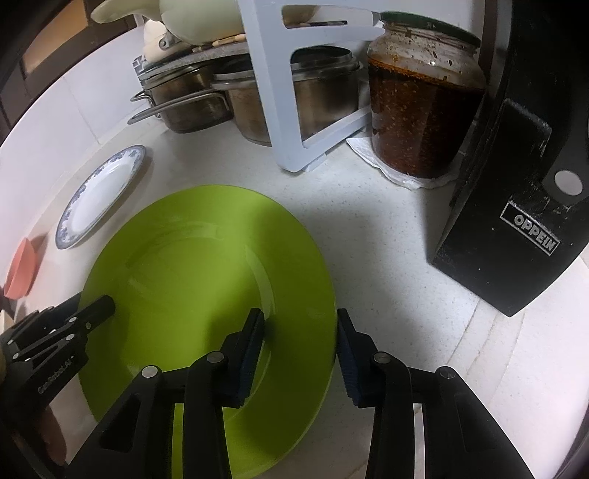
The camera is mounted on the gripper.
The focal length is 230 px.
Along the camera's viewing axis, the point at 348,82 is 157 millimetres out.
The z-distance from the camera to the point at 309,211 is 168 millimetres.
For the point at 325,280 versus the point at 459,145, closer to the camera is the point at 325,280.
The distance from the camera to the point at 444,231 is 133 millimetres.
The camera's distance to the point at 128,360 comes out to 114 millimetres.
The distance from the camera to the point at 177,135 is 285 millimetres.
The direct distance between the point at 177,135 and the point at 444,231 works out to 370 millimetres.
